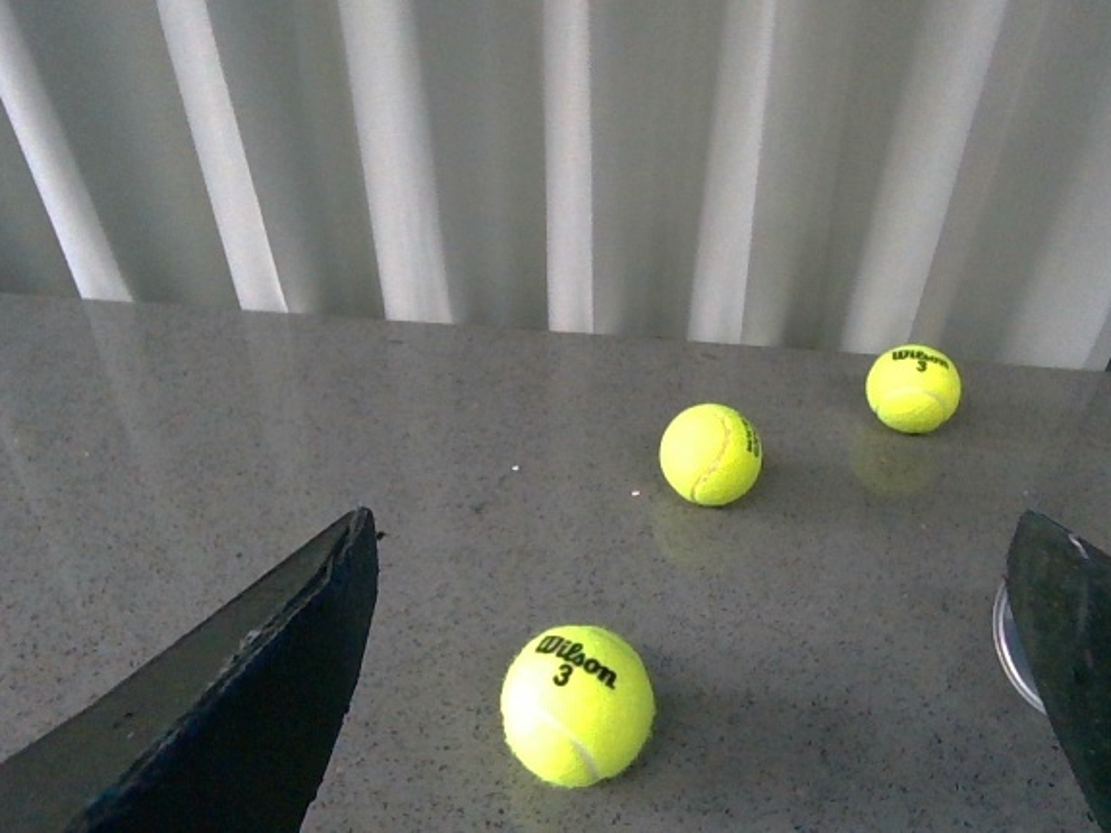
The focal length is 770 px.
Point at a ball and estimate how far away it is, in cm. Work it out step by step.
Position in the image: (574, 696)
Endpoints: (577, 627), (577, 787)
Size in the image = 787 - 627 = 160 px
Real size ≈ 6.6 cm
Depth = focal length · real size / size in the image = 770 · 6.6 / 160 = 31.8 cm
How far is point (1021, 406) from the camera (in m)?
0.653
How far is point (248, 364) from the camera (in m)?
0.643
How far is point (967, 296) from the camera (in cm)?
68.6
